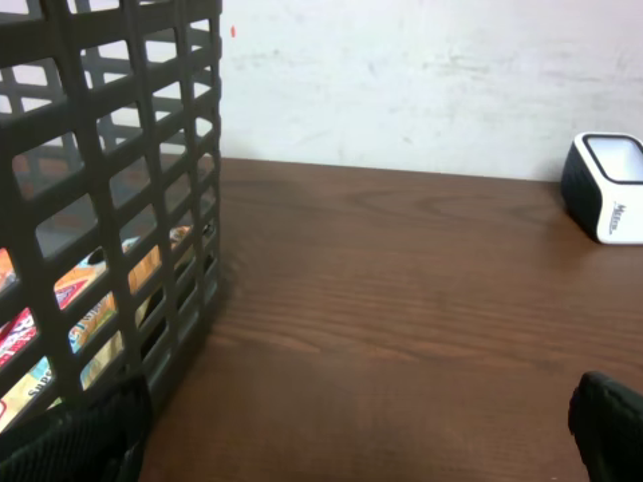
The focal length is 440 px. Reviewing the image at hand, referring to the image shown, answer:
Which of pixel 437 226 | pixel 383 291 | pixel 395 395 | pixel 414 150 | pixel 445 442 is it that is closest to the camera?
pixel 445 442

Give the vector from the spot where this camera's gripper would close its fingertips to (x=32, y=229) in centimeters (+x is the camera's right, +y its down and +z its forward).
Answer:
(-9.6, -3.7, 4.6)

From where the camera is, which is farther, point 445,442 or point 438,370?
point 438,370

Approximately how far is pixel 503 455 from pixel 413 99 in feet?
1.36

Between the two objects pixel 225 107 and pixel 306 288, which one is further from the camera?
pixel 225 107

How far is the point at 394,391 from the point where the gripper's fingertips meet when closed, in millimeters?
210

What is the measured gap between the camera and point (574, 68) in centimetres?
48.7

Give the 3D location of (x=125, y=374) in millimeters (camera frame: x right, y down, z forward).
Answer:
(-95, 65, 220)

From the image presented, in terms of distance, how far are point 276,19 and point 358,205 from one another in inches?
9.19

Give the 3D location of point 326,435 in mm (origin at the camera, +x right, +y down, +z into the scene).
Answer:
(3, 118, 263)

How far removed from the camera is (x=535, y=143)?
54.0 cm

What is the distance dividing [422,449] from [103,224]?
21.0 centimetres

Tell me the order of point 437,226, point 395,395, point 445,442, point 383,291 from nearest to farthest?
point 445,442
point 395,395
point 383,291
point 437,226

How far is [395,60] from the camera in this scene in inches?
20.00

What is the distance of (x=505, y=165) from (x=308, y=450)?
454 mm

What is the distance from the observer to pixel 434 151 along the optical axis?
561 millimetres

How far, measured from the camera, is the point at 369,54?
0.51 metres

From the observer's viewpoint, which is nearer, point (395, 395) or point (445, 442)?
point (445, 442)

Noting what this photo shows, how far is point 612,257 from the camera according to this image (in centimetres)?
41.5

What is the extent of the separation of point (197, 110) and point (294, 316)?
0.600ft

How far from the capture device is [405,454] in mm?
252

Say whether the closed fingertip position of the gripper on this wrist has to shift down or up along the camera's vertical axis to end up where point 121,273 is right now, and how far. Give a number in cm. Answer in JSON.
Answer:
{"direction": "up", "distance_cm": 2.0}

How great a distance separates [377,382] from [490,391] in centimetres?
7.8

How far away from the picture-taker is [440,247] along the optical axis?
43.0 centimetres

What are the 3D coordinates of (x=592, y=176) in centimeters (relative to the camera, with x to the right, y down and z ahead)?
(28.2, -6.8, 42.8)

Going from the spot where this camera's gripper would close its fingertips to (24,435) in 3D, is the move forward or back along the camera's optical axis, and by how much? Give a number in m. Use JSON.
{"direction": "back", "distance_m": 0.026}

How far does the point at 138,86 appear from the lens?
0.577 ft
